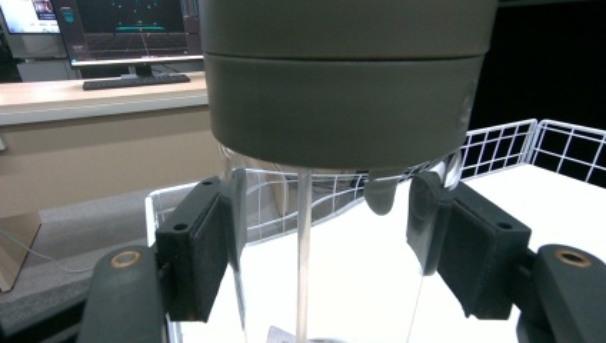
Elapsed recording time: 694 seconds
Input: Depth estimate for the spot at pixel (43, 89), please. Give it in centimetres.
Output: 130
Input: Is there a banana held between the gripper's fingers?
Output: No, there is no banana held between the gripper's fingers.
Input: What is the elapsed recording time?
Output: The elapsed recording time is 694 seconds.
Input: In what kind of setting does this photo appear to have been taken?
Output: The photo appears to have been taken in an indoor office or laboratory setting.
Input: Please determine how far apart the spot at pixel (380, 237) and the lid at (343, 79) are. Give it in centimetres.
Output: 3
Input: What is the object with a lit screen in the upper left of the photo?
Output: A computer monitor.
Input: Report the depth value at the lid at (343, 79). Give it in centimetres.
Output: 5
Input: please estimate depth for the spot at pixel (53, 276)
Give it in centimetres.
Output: 133
